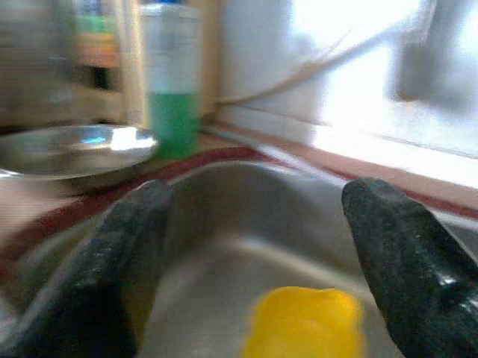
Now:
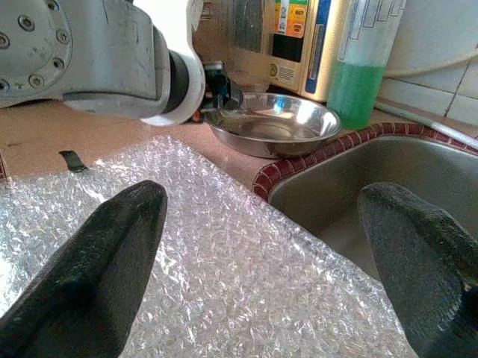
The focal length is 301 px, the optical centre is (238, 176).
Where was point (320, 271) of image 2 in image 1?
out of view
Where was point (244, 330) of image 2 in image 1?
out of view
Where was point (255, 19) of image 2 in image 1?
[69, 49]
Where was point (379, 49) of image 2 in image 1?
[182, 76]
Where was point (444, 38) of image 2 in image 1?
[265, 65]
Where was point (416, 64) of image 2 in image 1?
[249, 90]
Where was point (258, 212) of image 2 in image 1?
out of view
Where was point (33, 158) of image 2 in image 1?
out of view
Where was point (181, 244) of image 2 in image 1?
out of view
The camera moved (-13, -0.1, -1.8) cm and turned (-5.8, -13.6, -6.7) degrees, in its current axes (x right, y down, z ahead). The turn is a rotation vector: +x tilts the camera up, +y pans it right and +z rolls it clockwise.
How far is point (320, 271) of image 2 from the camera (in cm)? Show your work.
Same point in image 1: out of view, so can't triangulate
Estimated depth ≈ 16.4 cm
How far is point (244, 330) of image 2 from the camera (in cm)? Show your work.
Same point in image 1: out of view, so can't triangulate
Estimated depth ≈ 13.4 cm
